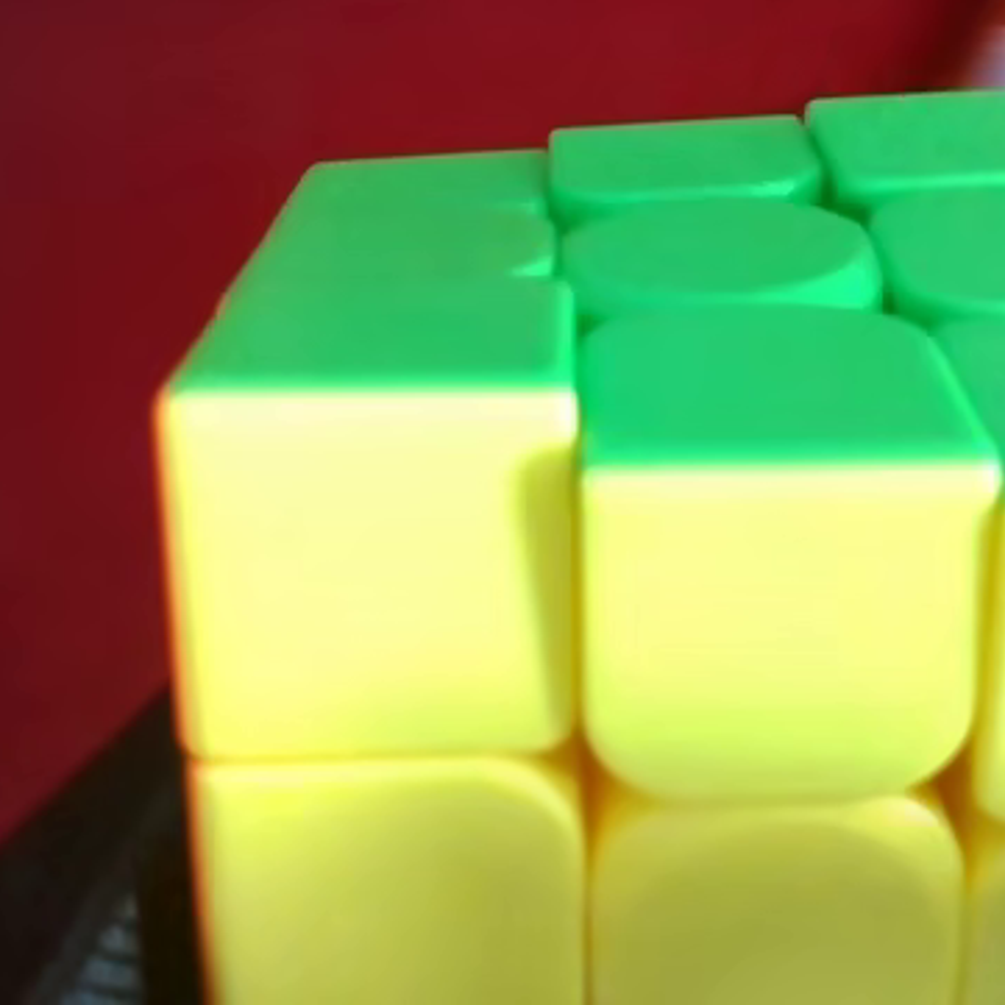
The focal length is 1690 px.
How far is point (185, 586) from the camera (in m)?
0.073
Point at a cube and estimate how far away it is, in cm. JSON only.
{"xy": [786, 463], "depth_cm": 6.9}
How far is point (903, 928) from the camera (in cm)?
7.8
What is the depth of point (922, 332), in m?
0.081
